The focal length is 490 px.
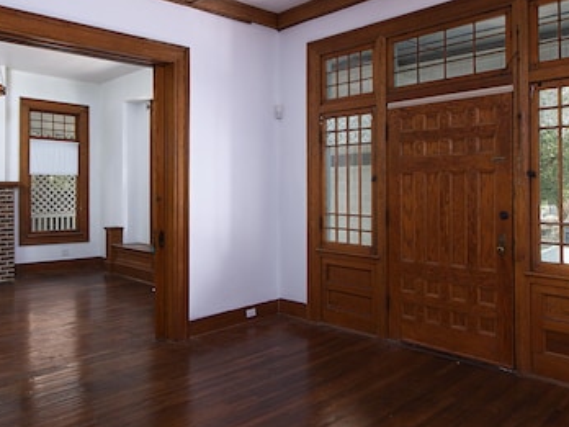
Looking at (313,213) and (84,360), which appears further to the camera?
(313,213)

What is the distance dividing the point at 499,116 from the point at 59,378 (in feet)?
12.2

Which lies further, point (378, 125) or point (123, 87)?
point (123, 87)

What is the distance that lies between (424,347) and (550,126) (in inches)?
77.7

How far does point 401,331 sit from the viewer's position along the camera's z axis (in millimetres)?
4349

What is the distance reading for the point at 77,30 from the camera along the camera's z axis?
357 cm

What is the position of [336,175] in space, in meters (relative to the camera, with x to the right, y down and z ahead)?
(0.49, -0.38, 4.83)

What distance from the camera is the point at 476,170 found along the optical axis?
151 inches

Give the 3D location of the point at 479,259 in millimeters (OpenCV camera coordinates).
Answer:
(1473, 339, 3855)

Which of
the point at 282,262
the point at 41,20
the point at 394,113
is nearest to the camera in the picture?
the point at 41,20

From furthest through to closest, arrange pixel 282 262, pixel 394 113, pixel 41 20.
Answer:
pixel 282 262, pixel 394 113, pixel 41 20

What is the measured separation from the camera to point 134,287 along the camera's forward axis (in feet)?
21.5

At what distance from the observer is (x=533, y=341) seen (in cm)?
361

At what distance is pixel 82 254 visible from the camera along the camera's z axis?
7.92m

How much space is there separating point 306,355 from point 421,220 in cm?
147

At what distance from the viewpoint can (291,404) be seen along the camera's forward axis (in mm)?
3105

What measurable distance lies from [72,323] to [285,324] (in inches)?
83.2

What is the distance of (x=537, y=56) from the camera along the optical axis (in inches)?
139

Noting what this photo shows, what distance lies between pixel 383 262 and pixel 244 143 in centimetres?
179

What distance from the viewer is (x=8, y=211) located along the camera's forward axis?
6.75 meters

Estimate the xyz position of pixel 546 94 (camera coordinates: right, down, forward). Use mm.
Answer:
(1821, -842, 3516)

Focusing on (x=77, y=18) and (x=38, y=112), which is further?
(x=38, y=112)

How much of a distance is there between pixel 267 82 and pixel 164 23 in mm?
1330
